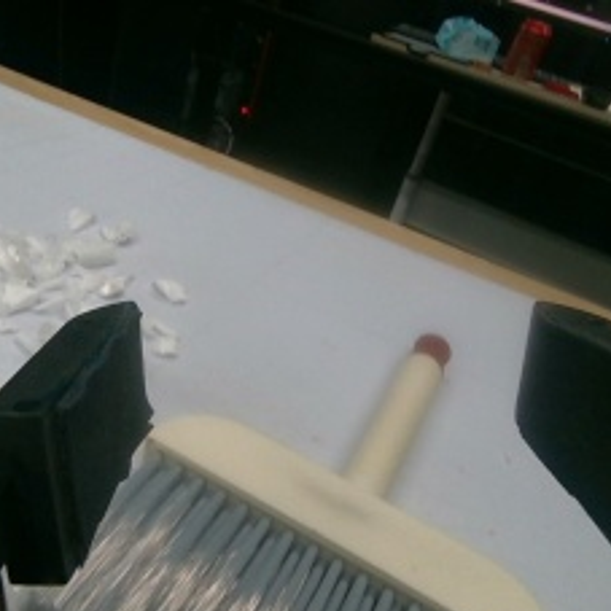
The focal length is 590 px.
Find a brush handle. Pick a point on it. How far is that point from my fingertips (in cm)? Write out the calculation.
Where the fingertips would meet: pixel (333, 356), depth: about 11.2 cm
Brush handle: pixel (407, 397), depth: about 31.1 cm
Forward = object depth - fingertip depth = 31.1 - 11.2 = 19.9 cm
Right of the fingertips: about 5.5 cm
Down from the fingertips: about 3.3 cm
Straight-line distance = sqrt(forward^2 + right^2 + down^2) = sqrt(19.9^2 + 5.5^2 + 3.3^2) = 20.9 cm
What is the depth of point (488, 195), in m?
1.663
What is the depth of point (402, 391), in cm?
31.5
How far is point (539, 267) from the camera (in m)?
1.681
